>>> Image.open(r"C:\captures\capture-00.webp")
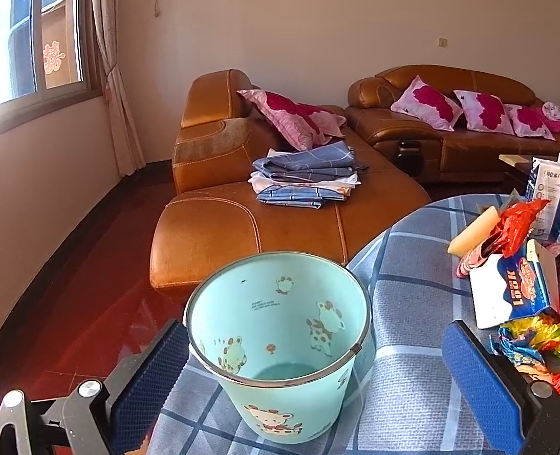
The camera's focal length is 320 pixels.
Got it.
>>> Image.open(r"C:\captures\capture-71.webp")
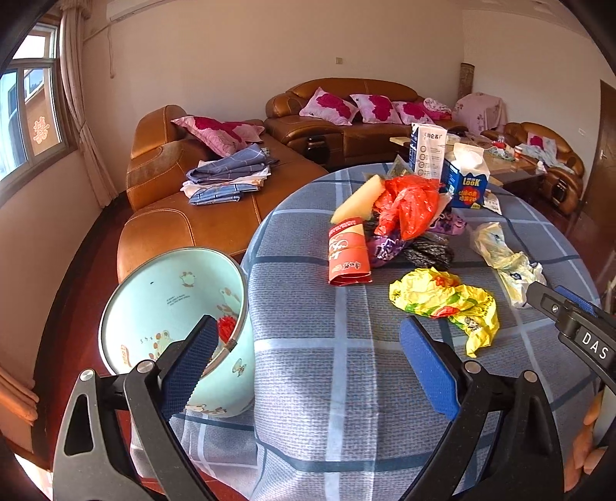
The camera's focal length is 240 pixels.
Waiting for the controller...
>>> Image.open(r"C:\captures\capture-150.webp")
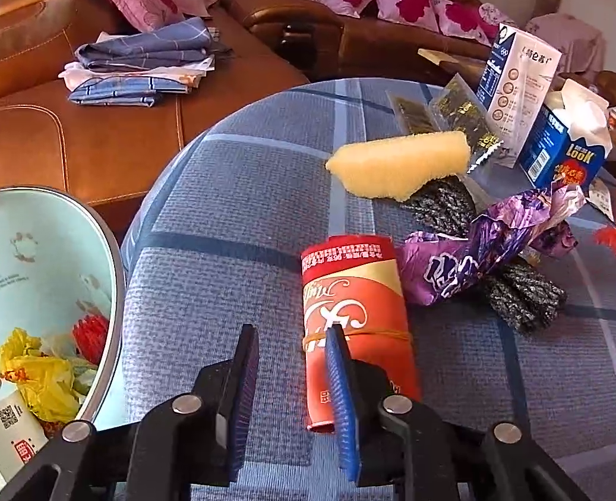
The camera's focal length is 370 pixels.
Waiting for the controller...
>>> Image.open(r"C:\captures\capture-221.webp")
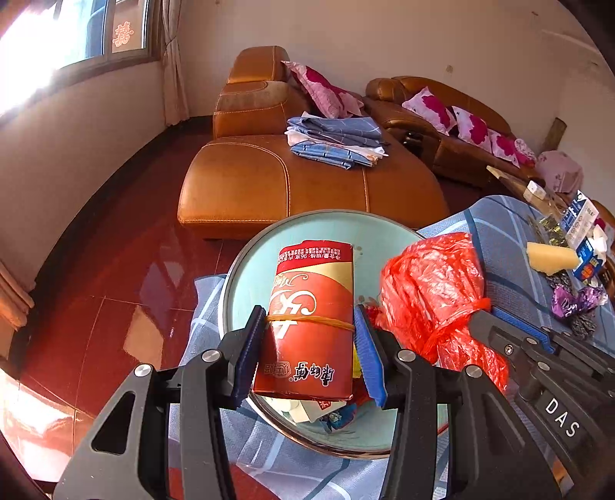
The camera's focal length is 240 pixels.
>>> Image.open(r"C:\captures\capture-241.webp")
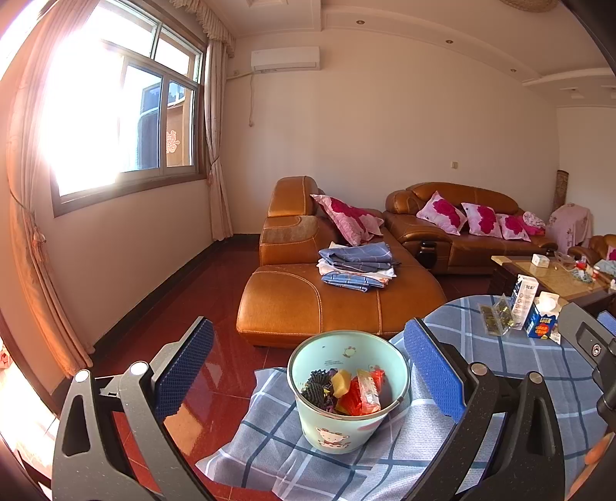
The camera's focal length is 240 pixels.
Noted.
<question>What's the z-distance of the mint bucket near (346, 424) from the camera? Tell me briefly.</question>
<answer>It's 29 cm away.</answer>
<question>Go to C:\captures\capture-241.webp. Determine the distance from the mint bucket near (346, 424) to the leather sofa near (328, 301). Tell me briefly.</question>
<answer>About 72 cm, straight-line.</answer>
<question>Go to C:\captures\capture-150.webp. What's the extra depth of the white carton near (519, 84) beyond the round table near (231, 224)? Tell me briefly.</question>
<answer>7 cm behind.</answer>
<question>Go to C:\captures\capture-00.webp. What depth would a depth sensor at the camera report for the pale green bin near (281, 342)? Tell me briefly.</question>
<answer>I'd estimate 51 cm.</answer>
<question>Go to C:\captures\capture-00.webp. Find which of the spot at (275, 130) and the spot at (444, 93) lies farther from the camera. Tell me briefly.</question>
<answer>The spot at (444, 93) is further away.</answer>
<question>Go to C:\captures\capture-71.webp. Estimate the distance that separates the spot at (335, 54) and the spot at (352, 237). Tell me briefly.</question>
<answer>Around 291 cm.</answer>
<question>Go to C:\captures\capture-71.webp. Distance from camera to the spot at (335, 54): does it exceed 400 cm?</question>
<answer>no</answer>
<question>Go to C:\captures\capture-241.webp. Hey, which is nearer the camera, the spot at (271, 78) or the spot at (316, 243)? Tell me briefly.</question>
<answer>The spot at (316, 243), it seems.</answer>
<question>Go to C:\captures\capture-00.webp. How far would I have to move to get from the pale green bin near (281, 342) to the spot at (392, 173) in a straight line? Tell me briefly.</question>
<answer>Close to 93 cm.</answer>
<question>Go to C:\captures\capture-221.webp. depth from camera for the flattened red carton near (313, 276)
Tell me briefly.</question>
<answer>12 cm or so.</answer>
